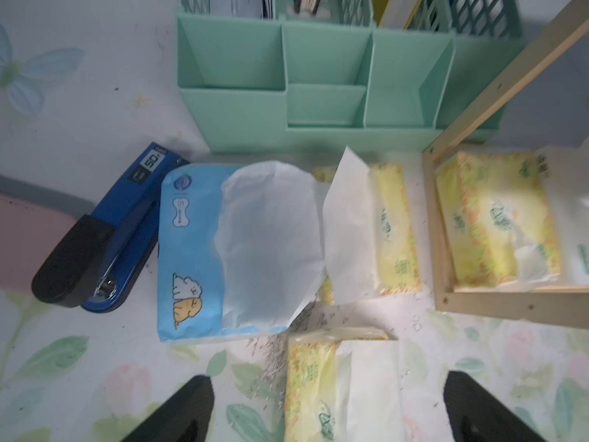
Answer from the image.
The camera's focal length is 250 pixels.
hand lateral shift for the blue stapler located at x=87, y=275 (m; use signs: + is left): 0.185
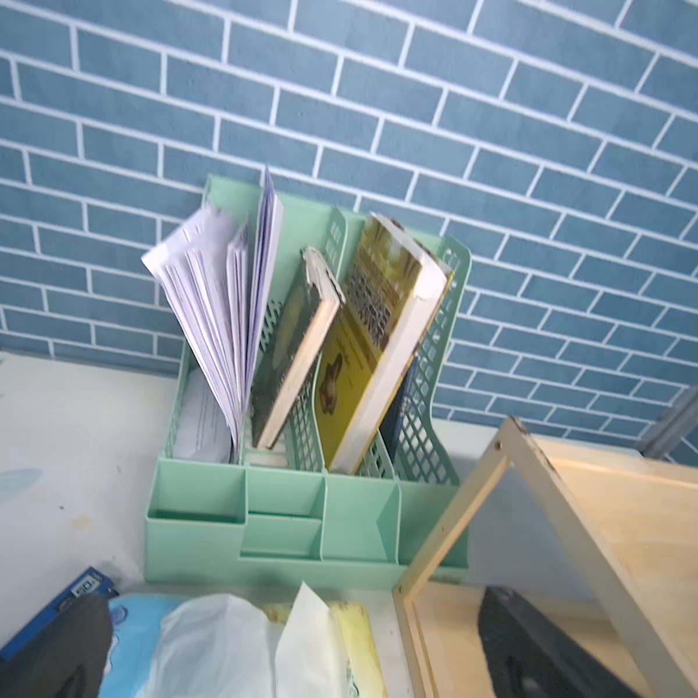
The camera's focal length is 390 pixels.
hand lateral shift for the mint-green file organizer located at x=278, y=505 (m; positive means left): 0.017
